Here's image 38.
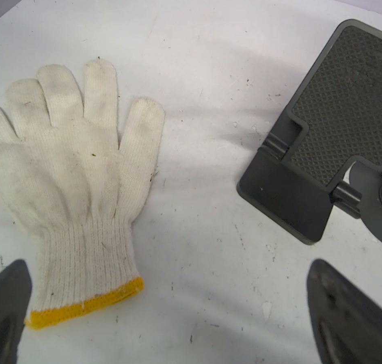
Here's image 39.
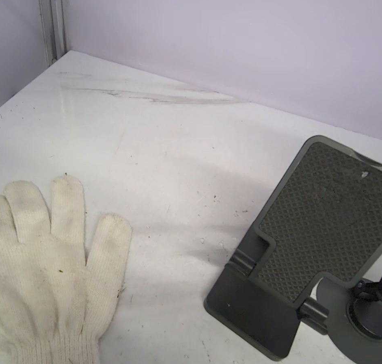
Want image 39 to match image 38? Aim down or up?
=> Down
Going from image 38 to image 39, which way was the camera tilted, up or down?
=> Up
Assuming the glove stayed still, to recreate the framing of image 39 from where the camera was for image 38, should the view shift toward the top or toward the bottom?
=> Toward the top
